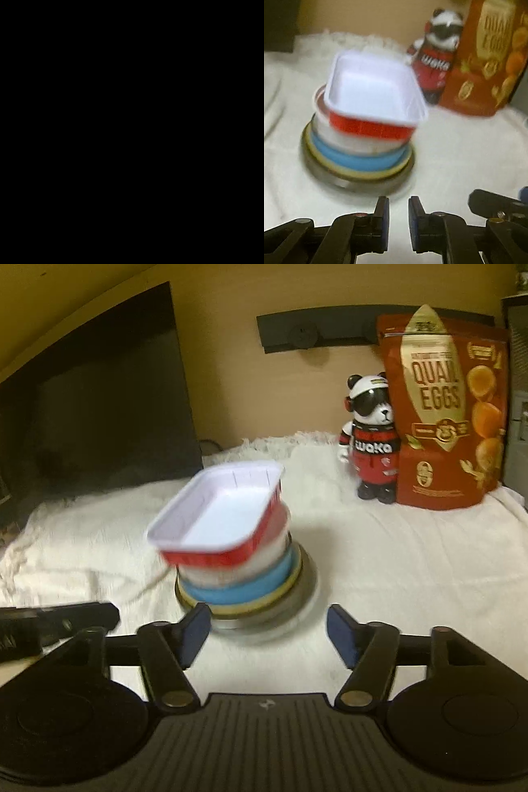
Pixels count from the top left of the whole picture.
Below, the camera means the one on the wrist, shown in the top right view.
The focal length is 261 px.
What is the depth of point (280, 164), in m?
0.391
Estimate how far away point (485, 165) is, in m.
0.535
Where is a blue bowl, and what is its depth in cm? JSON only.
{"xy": [353, 158], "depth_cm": 34.1}
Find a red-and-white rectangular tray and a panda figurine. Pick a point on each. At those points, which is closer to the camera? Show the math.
Red-and-white rectangular tray: pixel (374, 93), depth ≈ 37.5 cm
Panda figurine: pixel (439, 55), depth ≈ 58.9 cm
Compare the depths: 37.5 < 58.9
Closer: red-and-white rectangular tray
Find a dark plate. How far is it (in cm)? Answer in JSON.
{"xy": [356, 184], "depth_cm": 35.0}
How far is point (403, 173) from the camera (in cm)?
39.1
